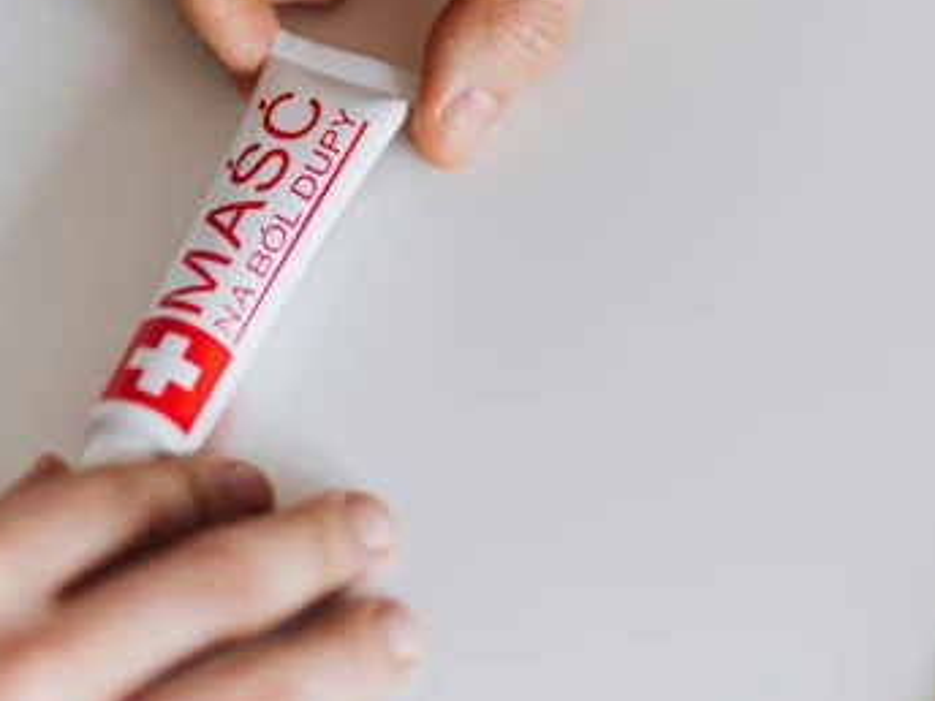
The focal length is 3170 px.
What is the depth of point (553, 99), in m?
0.64
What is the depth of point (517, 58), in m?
0.63
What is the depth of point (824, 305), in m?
0.61
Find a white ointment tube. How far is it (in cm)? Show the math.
Position in the image: (248, 245)
Edge pixels: (123, 457), (357, 55)
Apparent size = sqrt((357 - 123)^2 + (457 - 55)^2) = 465 px
Physical size: about 8.8 cm
Depth = focal length * physical size / apparent size = 3170 * 8.8 / 465 = 60.0 cm
